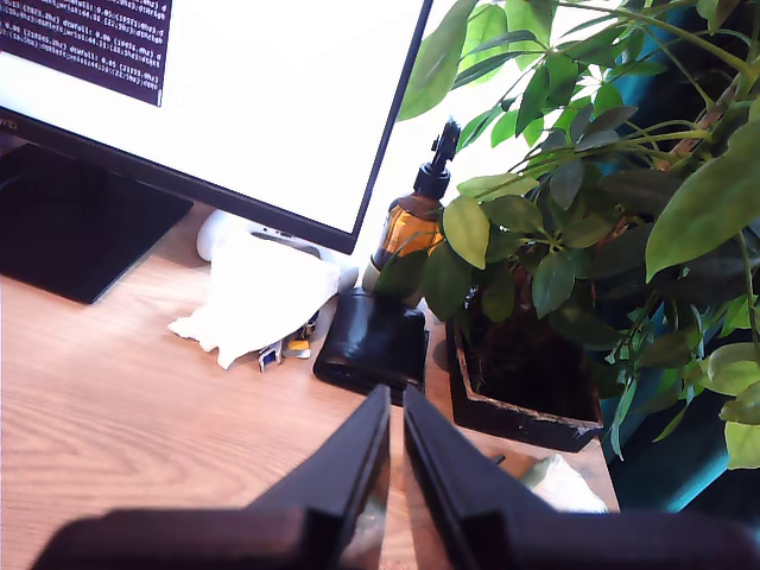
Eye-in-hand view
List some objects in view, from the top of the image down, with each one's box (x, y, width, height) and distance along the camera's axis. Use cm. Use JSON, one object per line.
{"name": "computer monitor", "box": [0, 0, 432, 302], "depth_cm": 36.3}
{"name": "potted green plant", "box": [378, 0, 382, 468], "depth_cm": 33.4}
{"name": "amber spray bottle", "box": [362, 119, 99, 173], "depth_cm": 49.1}
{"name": "white game controller", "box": [196, 210, 163, 82], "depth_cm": 50.6}
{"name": "crumpled white tissue", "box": [169, 228, 172, 141], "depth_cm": 44.9}
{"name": "black leather wallet", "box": [314, 289, 115, 116], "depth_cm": 47.4}
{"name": "white paper piece", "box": [521, 454, 87, 59], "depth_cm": 41.6}

